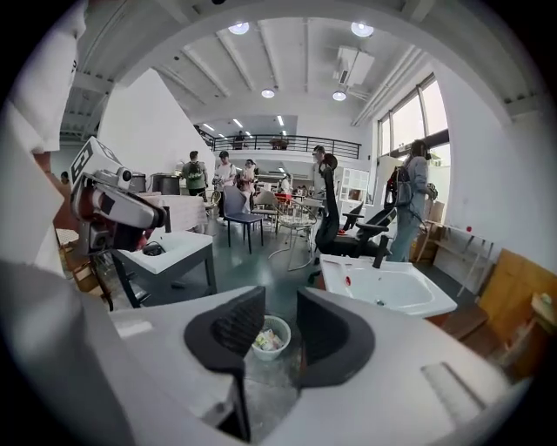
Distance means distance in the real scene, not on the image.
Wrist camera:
### What is the direct line distance between the spot at (231, 200) and the spot at (297, 223)?
0.95 m

### ok so the spot at (365, 172) and the spot at (204, 178), which one is further away from the camera in this shot
the spot at (365, 172)

### For the spot at (395, 278) and the spot at (366, 131), whose distance to the camera is larger?
the spot at (366, 131)

